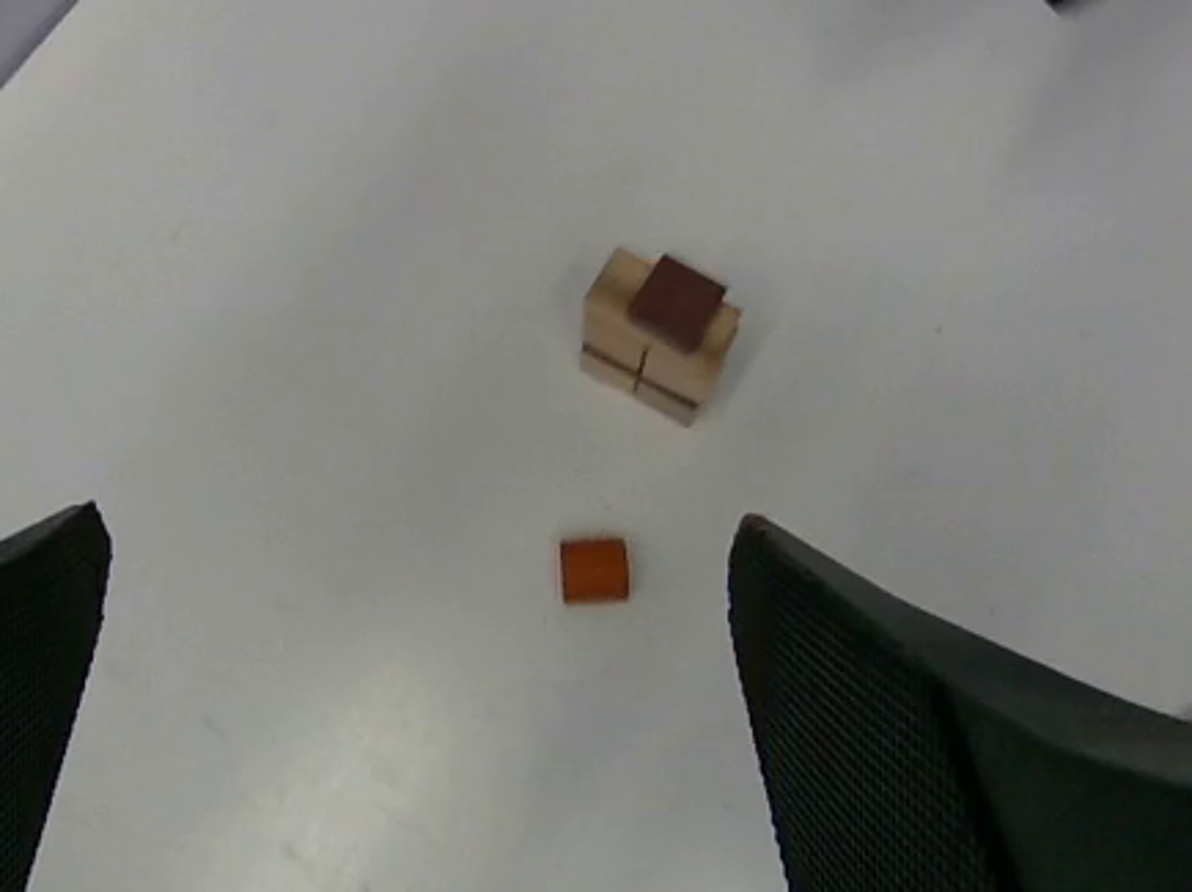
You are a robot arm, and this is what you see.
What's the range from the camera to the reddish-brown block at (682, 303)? 43.1 centimetres.
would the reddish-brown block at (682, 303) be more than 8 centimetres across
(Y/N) N.
